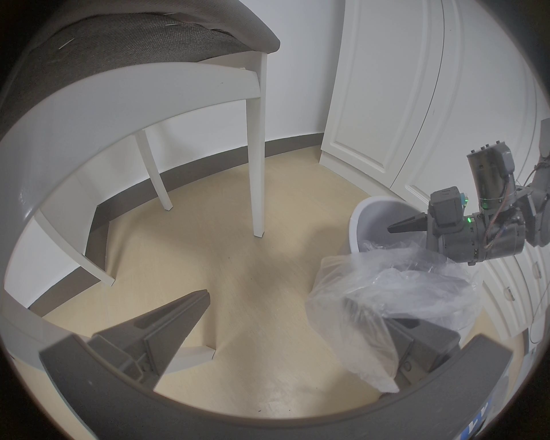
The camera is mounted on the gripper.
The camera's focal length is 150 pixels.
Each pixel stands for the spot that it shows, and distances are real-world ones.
### How far is the spot at pixel (243, 118) from the spot at pixel (140, 188)?
approx 53.1 centimeters

### I'd like the distance from the camera to the spot at pixel (243, 118).
The depth is 57.7 centimeters.

### Camera-to-spot at pixel (401, 203) range?
21.2 centimeters.

